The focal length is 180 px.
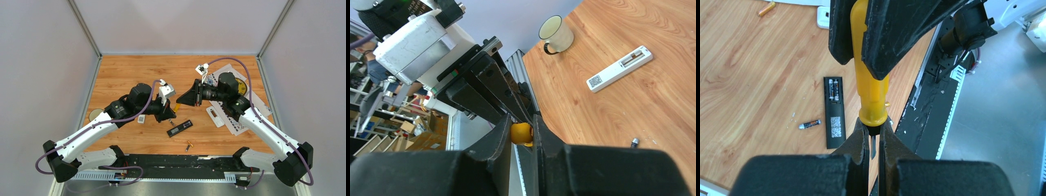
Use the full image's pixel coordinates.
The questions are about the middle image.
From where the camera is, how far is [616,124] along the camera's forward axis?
389 mm

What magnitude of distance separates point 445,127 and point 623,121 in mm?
2552

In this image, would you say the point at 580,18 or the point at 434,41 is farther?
the point at 580,18

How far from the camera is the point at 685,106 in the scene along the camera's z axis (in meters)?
0.319

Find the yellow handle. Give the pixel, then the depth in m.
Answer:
(521, 134), 0.123 m

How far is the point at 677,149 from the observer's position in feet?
0.995

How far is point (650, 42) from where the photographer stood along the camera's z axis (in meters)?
0.407

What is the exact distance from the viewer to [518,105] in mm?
190

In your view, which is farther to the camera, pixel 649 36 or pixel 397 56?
pixel 649 36

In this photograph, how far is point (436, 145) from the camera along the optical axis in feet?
8.243

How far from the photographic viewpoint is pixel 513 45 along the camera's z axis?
2.571 feet

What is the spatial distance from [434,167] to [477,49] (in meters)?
0.142

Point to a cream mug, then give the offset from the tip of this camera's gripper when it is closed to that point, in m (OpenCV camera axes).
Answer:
(557, 32), offset (0.115, -0.214, 0.378)

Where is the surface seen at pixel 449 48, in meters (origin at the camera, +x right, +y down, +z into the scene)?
(-0.045, -0.031, 0.110)

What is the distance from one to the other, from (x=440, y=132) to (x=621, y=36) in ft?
8.167

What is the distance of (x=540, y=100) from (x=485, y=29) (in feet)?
1.207

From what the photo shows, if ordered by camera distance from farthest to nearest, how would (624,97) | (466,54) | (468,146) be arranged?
(468,146), (624,97), (466,54)

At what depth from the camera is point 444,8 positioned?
10.6 centimetres

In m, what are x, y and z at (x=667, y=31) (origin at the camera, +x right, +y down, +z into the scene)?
(0.329, -0.148, 0.392)
